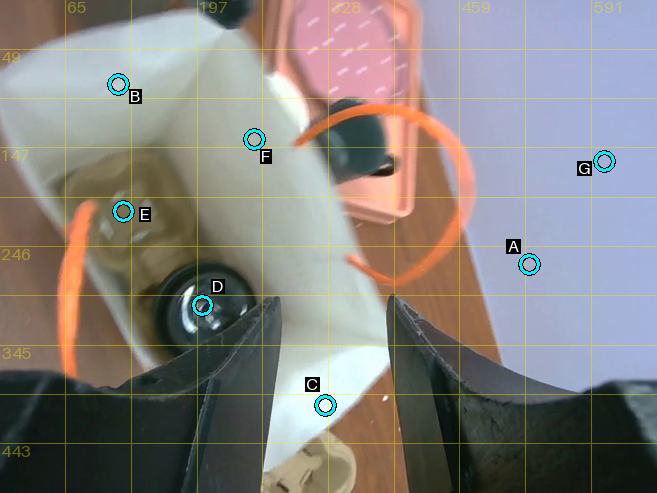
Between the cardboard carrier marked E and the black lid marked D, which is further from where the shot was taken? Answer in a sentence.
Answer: The cardboard carrier is the more distant one.
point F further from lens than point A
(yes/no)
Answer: No
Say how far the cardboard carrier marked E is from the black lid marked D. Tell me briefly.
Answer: Roughly 16.6 cm.
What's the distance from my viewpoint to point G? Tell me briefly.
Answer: 51.6 cm, roughly.
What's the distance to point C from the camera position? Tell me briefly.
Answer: 23.4 cm or so.
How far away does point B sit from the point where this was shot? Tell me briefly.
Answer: 21.1 cm, roughly.
